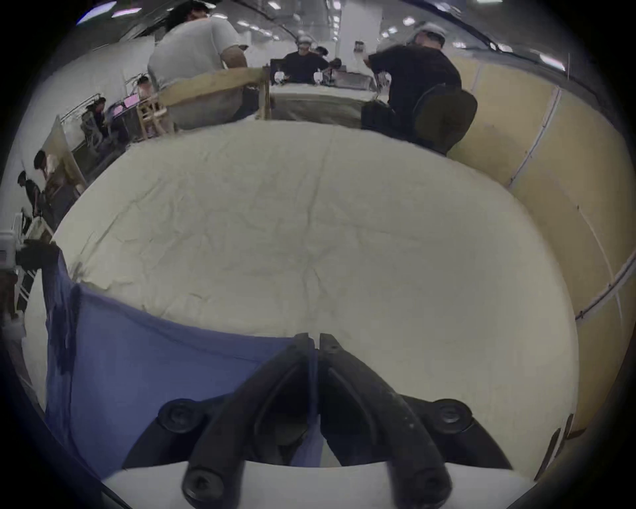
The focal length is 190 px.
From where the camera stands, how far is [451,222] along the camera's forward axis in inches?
13.04

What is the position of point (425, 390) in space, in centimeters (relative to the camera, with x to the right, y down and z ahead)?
(12.5, 15.7, 15.8)

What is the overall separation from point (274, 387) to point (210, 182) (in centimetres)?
39.5

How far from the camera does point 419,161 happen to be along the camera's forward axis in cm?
49.4

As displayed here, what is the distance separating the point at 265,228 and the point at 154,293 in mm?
191

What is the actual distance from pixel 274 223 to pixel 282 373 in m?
0.236

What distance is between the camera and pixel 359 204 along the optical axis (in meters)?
0.321

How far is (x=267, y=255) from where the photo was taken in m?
0.244

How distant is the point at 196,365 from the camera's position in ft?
0.459

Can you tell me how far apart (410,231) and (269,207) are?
0.794ft

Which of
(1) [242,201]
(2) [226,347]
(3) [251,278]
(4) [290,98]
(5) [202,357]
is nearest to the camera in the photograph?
(5) [202,357]

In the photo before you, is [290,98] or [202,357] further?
[290,98]

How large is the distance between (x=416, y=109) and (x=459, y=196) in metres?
0.643

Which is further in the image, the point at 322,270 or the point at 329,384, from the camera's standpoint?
the point at 322,270

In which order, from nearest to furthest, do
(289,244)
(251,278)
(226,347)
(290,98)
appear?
(226,347), (251,278), (289,244), (290,98)

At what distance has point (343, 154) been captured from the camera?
439mm

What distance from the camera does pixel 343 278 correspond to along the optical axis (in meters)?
0.235

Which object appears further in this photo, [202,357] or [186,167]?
[186,167]

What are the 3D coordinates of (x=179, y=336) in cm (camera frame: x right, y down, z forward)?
(-16.1, 9.5, 16.6)

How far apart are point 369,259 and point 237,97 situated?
883 millimetres

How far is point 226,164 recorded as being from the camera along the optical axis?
376 mm

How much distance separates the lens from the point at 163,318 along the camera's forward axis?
0.176 meters

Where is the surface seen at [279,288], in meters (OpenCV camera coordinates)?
(-0.046, 0.040, 0.220)
